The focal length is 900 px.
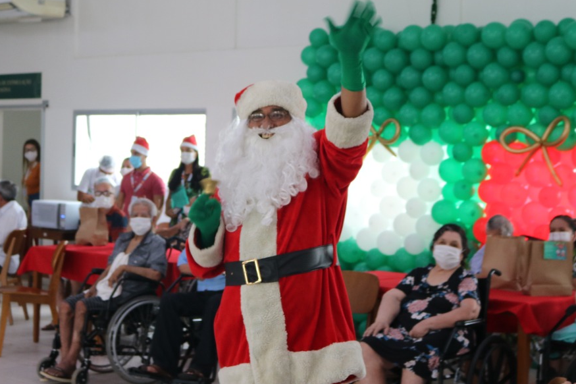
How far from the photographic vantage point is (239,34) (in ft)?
28.2

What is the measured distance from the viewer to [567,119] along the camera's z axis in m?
6.13

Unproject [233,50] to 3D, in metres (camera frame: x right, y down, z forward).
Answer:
(-0.52, -1.36, 8.64)

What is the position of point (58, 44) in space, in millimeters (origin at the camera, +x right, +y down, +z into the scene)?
(-2591, -1668, 10162)

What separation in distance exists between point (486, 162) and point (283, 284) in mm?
4201

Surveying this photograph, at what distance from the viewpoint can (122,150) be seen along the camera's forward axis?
381 inches

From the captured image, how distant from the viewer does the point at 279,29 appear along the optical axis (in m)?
8.27

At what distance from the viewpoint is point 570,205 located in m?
6.15

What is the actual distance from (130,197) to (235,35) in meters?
1.90

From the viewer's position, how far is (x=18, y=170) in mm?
11390

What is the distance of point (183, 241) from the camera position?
19.5ft

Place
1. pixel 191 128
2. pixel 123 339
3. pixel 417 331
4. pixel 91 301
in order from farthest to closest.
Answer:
1. pixel 191 128
2. pixel 123 339
3. pixel 91 301
4. pixel 417 331

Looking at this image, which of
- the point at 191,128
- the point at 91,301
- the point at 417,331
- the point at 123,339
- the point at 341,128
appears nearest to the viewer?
the point at 341,128

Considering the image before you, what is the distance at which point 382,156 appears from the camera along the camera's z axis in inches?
281

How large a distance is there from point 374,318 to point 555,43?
2.32 meters

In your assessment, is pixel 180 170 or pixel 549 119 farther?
pixel 180 170

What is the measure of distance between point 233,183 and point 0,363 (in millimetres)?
3927

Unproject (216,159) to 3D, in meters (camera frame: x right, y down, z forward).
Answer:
(-0.23, -0.10, 2.86)

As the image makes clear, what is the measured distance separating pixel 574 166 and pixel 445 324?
7.62 feet

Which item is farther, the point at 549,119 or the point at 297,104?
the point at 549,119

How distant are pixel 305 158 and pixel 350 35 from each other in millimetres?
450

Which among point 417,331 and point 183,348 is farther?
point 183,348

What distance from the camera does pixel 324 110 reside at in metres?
7.16
